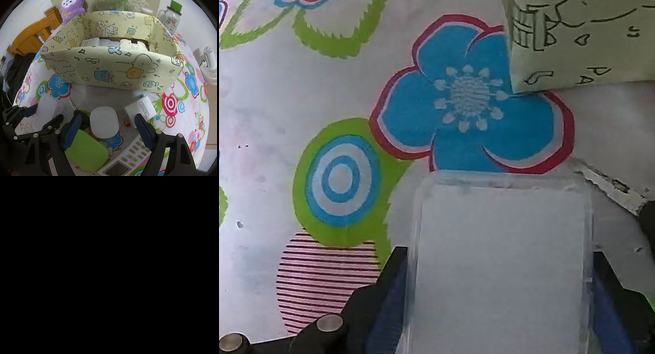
Q1. Between the spot at pixel (646, 126) and the spot at pixel (491, 7), which is further from where the shot was taken?
A1. the spot at pixel (491, 7)

Q2. Determine whether the white cloth located at (332, 39) is located at a distance greater than 10 centimeters from the camera. Reply YES or NO.
A2. YES

Q3. Of the two, the spot at pixel (335, 116) and the spot at pixel (479, 245), which one is farther back?
A3. the spot at pixel (335, 116)

Q4. Quick one: depth of the spot at pixel (288, 208)?
A4. 15.4 centimeters

Q5. what depth is the spot at pixel (607, 328) at
A5. 8.1 centimeters

